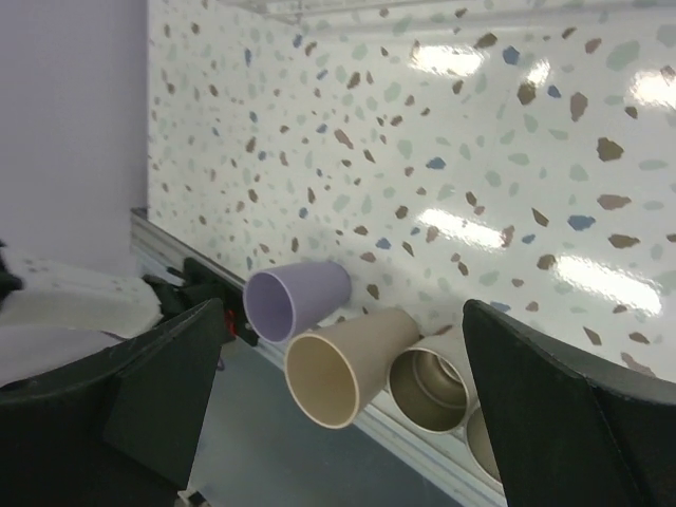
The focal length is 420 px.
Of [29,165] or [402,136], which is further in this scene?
[29,165]

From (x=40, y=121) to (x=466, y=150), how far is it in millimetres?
641

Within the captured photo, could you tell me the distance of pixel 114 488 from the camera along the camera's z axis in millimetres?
80

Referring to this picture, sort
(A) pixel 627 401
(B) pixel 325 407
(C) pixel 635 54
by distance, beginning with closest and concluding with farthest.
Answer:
(A) pixel 627 401, (C) pixel 635 54, (B) pixel 325 407

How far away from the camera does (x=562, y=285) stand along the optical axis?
1.130 ft

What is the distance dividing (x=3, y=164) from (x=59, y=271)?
1.190 feet

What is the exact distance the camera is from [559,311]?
35.0 cm

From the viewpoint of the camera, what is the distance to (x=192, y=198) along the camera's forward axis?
26.15 inches

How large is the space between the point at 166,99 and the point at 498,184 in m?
0.547

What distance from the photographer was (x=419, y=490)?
1.564 ft

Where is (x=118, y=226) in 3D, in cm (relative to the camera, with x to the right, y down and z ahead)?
(-43.4, -6.4, 78.6)

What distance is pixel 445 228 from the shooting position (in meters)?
0.401

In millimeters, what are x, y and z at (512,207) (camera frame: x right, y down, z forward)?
(144, -45, 357)

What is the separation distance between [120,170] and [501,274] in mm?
688

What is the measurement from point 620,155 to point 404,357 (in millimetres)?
234

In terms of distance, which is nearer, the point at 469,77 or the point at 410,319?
the point at 469,77

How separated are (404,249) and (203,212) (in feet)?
1.195

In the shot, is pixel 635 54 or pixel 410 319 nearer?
pixel 635 54

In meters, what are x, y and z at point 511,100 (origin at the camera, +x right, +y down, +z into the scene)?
(0.137, -0.132, 0.341)

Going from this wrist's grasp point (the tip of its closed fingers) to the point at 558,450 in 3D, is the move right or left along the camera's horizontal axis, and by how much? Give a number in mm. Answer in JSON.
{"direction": "right", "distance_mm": 44}

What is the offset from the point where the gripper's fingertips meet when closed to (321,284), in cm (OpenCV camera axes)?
(-2.5, 0.8, 29.3)

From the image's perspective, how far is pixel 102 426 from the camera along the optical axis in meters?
0.076

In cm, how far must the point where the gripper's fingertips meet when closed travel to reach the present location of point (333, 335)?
21.2

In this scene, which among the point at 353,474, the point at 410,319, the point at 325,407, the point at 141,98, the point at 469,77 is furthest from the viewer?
the point at 141,98

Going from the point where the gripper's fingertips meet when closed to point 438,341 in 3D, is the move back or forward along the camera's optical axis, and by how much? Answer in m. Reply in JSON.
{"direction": "forward", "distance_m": 0.212}

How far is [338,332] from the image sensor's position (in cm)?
36.5

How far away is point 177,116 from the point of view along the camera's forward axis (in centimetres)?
64.6
